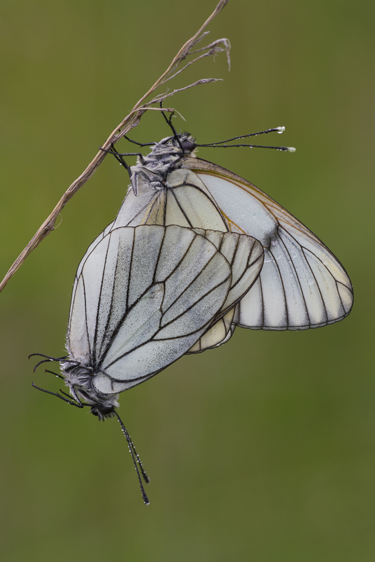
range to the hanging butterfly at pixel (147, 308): 69 mm
